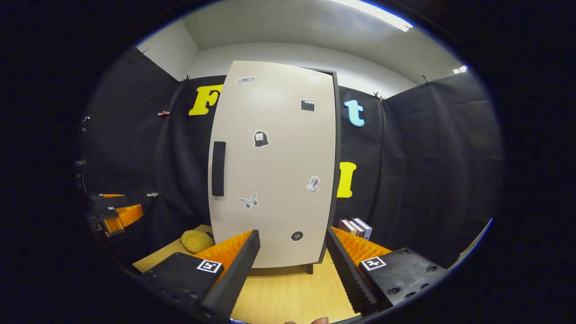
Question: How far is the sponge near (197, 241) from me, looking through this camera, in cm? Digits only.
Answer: 46.4

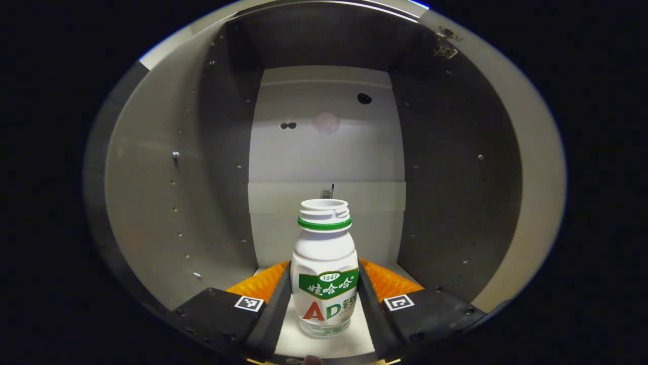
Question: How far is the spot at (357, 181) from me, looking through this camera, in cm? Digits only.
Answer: 34.8

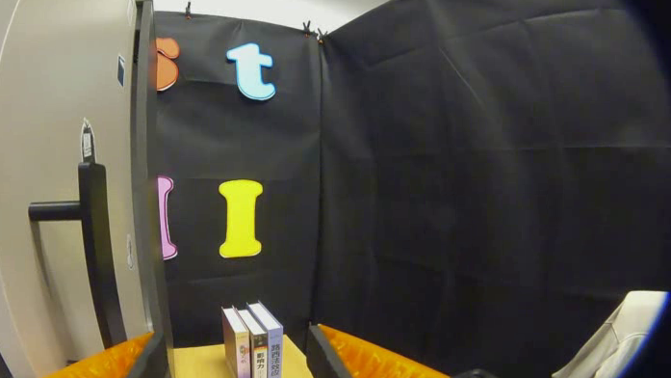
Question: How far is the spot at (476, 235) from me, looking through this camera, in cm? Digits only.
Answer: 71.9

